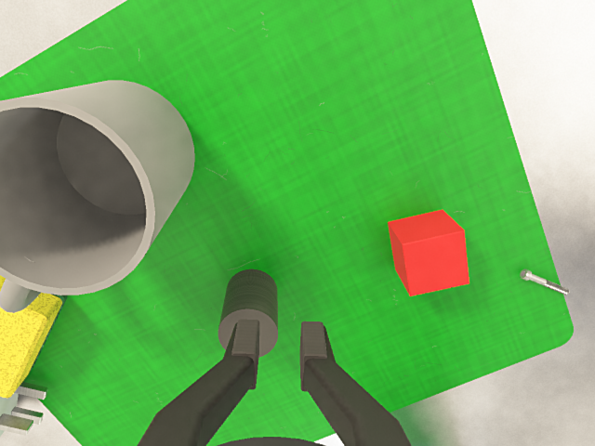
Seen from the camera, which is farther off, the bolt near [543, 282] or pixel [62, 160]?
the bolt near [543, 282]

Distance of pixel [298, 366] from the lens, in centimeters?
28.0 centimetres

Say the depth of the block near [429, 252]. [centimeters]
21.9 centimetres

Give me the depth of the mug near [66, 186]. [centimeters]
22.0 centimetres

